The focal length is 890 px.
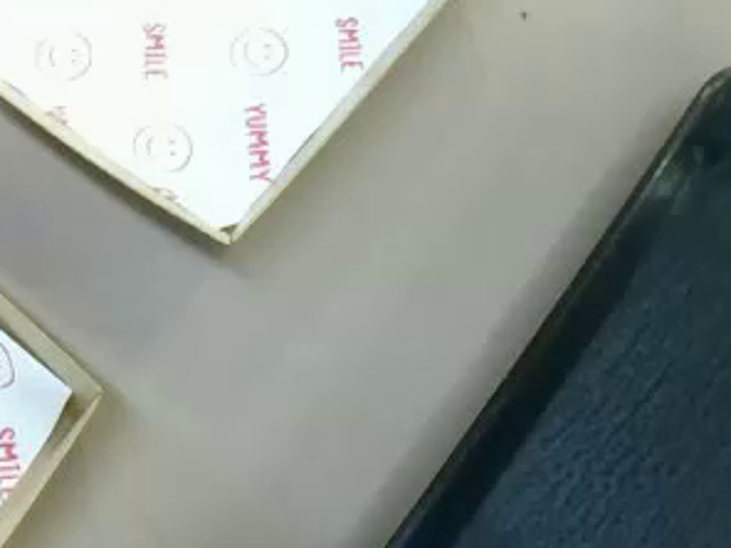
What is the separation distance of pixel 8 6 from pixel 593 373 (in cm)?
21.4

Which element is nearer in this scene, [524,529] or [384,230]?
[524,529]

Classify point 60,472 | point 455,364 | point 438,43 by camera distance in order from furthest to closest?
point 438,43, point 455,364, point 60,472

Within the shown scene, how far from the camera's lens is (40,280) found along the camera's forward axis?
0.829ft

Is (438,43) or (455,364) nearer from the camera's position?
(455,364)

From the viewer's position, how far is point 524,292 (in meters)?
0.270

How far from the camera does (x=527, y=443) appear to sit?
9.86 inches

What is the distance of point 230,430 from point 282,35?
0.124 meters

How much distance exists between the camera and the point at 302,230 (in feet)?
0.872

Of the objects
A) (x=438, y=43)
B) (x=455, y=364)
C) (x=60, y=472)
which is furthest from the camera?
(x=438, y=43)

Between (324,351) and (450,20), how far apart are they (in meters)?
0.119

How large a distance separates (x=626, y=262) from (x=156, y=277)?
0.140m

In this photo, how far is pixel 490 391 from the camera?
0.260 metres

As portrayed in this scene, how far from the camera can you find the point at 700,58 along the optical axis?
0.989ft

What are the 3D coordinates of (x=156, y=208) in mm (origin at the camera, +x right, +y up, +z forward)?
(-62, 20, 263)

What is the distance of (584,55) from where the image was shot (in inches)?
11.60

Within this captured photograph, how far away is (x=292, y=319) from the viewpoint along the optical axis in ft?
0.848

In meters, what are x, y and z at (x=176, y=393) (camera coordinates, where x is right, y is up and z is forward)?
(-0.054, -0.033, 0.249)

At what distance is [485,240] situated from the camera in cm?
27.2

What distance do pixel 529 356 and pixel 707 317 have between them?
73 mm

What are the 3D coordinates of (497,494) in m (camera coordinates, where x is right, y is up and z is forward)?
(0.037, -0.062, 0.245)

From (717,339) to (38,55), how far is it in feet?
0.761

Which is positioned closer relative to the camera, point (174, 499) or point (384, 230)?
point (174, 499)
